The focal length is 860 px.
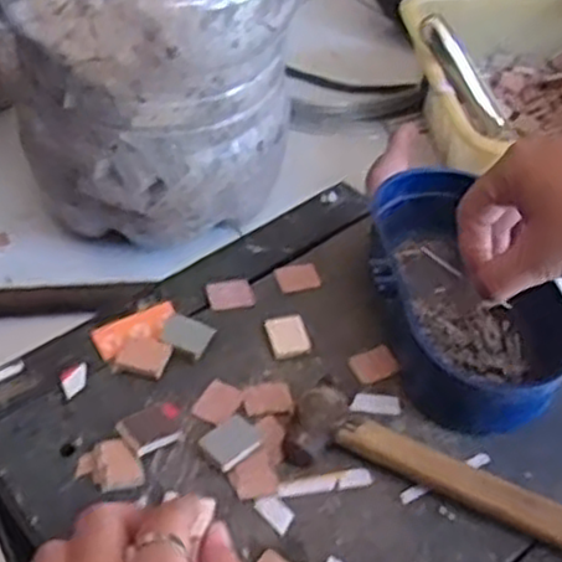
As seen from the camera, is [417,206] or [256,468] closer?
[256,468]

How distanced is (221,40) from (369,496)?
1.197 ft

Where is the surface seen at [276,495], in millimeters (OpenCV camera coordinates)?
(-2, 100, 400)

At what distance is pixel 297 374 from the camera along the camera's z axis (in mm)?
452

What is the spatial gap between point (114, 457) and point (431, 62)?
548 mm

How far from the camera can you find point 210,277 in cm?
49.8

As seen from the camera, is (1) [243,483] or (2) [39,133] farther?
(2) [39,133]

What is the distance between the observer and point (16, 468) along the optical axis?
404 mm

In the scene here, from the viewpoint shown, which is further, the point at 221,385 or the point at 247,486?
the point at 221,385

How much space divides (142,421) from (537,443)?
19.6 centimetres

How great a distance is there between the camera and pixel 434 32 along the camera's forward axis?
0.81 m

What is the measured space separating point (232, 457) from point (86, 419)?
3.03 inches

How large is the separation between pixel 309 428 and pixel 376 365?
67mm

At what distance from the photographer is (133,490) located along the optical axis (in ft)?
1.30

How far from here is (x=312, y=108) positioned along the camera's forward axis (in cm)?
98.7

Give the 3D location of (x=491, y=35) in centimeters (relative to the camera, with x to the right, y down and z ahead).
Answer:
(22.6, -26.3, 92.9)

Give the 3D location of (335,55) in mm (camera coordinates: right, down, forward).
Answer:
(68, -282, 1082)

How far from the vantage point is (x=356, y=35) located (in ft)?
3.58

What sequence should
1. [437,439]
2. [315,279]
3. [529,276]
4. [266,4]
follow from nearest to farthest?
[529,276] → [437,439] → [315,279] → [266,4]

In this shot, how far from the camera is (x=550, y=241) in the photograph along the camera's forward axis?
0.36 m

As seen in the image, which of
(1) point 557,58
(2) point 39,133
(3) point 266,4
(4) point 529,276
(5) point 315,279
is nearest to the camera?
(4) point 529,276

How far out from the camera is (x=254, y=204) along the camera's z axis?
2.568ft

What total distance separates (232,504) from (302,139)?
0.63 m
